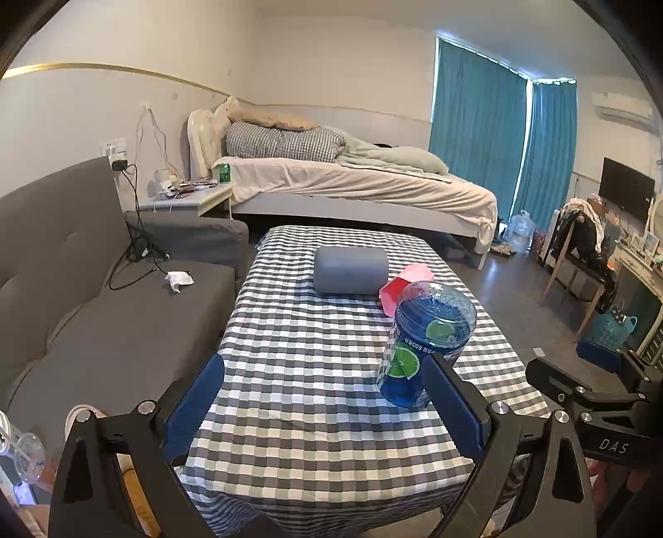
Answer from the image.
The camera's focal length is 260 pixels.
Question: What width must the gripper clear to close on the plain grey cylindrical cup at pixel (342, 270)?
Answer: 6.6 cm.

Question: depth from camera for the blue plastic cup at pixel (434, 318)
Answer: 18.1 cm.

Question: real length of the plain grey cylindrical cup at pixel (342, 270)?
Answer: 10.4 cm.

